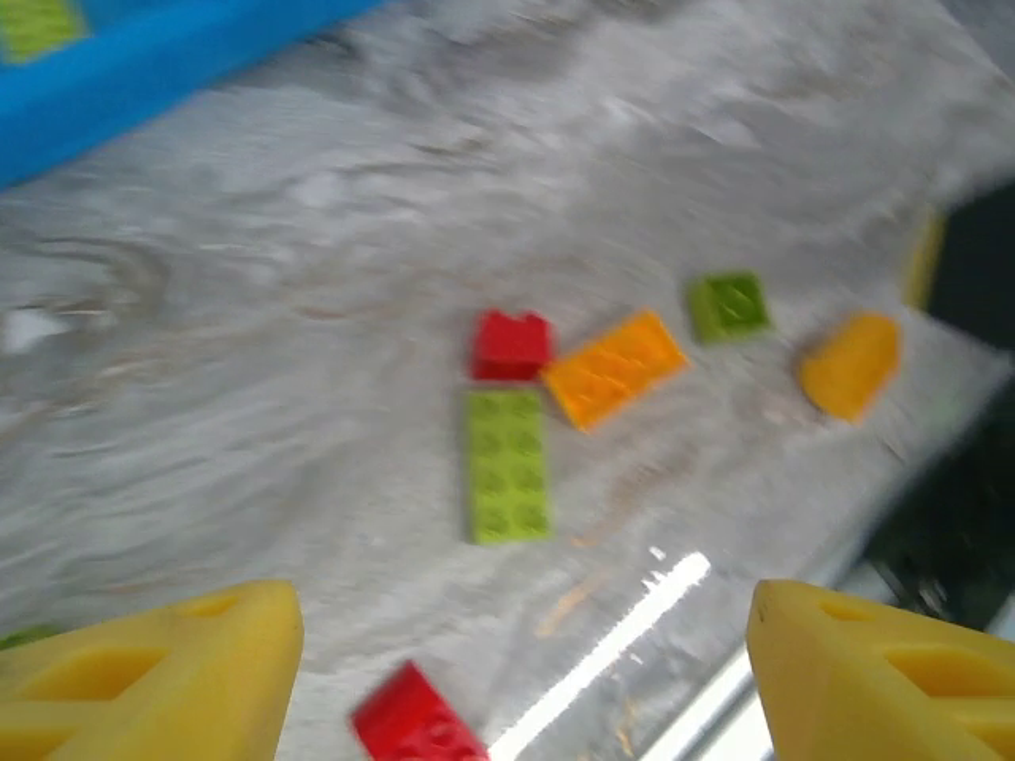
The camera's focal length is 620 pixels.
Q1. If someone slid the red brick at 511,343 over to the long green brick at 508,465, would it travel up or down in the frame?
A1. Down

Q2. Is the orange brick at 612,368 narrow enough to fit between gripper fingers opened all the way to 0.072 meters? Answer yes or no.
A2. Yes

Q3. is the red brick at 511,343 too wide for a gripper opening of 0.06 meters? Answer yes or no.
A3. No

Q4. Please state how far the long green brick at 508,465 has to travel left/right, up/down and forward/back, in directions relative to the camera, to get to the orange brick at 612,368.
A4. Right by 0.05 meters, then up by 0.04 meters, then forward by 0.02 meters

